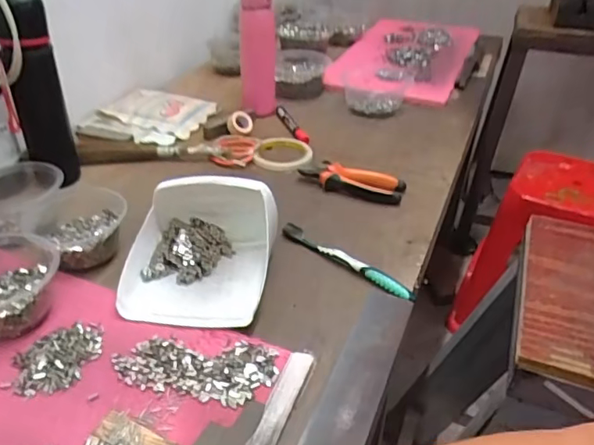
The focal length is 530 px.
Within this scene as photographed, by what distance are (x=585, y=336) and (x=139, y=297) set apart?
479 mm

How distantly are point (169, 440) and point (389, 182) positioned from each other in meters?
0.470

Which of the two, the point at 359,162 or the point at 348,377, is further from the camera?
the point at 359,162

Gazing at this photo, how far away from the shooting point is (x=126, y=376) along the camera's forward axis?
467mm

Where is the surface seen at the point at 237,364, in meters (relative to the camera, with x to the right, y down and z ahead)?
(-0.054, 0.128, 0.478)

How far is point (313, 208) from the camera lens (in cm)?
70.7

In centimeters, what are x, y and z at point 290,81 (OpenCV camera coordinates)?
(-1.3, -27.0, 101.9)

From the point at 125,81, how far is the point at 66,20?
173 millimetres

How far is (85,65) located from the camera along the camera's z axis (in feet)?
3.780

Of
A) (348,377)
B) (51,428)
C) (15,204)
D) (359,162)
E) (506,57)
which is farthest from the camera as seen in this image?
(506,57)

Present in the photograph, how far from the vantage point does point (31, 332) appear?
50.0cm

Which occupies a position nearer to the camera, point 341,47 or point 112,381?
point 112,381

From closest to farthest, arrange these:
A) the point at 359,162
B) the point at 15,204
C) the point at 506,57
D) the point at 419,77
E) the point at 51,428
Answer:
the point at 51,428, the point at 15,204, the point at 359,162, the point at 419,77, the point at 506,57

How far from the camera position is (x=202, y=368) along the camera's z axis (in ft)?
1.556

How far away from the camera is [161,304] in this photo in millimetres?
543

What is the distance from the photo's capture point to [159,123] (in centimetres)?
89.4

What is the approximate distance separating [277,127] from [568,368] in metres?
0.565

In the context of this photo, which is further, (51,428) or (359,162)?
(359,162)

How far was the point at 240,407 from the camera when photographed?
448mm

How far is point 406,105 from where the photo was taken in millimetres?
1012

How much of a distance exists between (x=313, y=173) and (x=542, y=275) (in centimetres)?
32.8

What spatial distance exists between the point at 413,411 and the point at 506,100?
3.332 feet

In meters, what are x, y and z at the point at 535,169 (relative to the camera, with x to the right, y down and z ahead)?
(0.602, -0.135, 1.381)
